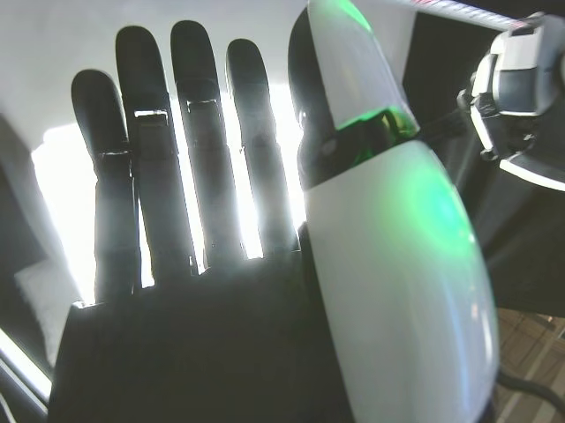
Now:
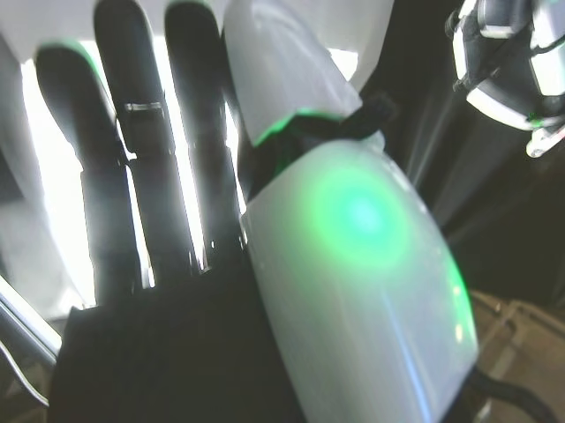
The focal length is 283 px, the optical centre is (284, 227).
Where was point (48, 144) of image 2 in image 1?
[63, 215]
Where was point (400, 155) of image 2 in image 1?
hidden
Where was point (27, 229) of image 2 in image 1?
[57, 286]
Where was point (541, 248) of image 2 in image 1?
out of view
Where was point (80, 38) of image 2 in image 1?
hidden
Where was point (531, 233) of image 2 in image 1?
out of view
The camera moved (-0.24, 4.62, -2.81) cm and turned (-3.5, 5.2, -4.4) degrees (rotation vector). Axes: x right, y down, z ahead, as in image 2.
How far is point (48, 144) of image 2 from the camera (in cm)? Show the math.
Match in image 1: (63, 215)
Lens distortion: too large to triangulate
Estimated depth ≈ 32.1 cm
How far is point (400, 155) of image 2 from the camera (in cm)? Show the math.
Match in image 1: hidden, so can't triangulate
Estimated depth ≈ 77.6 cm
